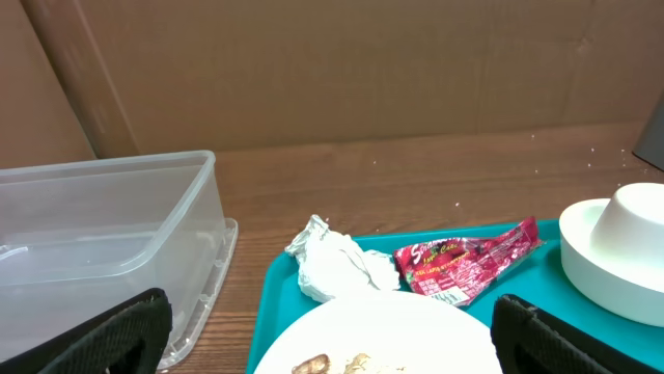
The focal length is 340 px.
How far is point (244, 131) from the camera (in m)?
0.627
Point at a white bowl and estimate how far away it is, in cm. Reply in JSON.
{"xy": [612, 229], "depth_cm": 25.4}
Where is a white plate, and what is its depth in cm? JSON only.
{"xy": [397, 326], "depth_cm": 25.6}
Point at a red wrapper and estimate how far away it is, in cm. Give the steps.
Location: (450, 268)
Edge pixels: (408, 282), (528, 254)
Size in pixels = √((528 − 408)² + (282 − 254)²) = 123 px
True size ≈ 11.1 cm
Depth = focal length × true size / size in pixels = 340 × 11.1 / 123 = 30.7 cm
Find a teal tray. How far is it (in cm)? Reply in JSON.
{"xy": [535, 281], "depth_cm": 29.9}
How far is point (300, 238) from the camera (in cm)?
32.0
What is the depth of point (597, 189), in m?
0.412
